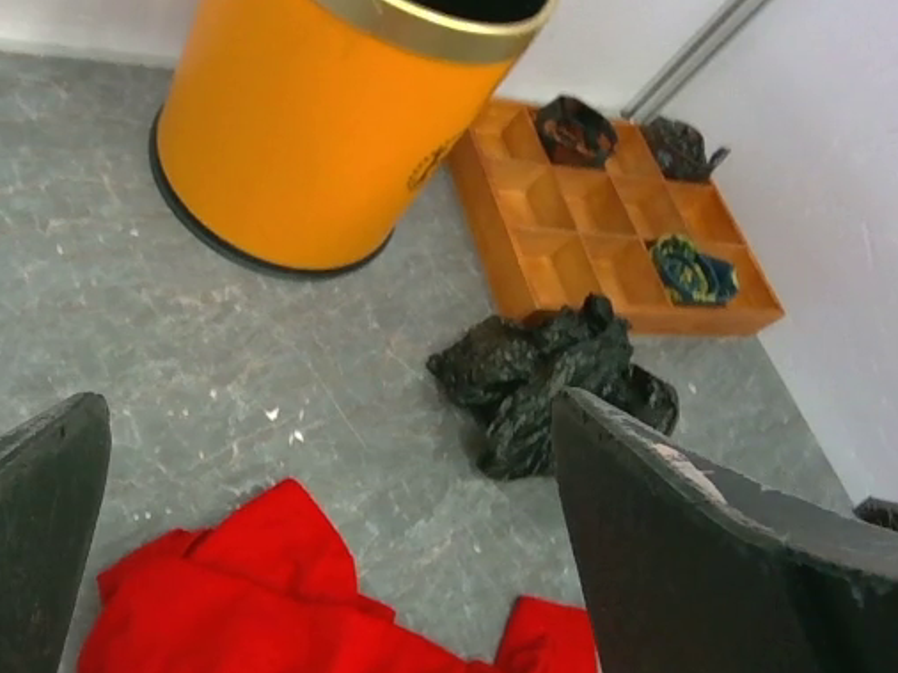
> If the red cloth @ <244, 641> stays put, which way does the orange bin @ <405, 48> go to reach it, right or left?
left
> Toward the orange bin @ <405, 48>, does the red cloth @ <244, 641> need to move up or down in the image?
up
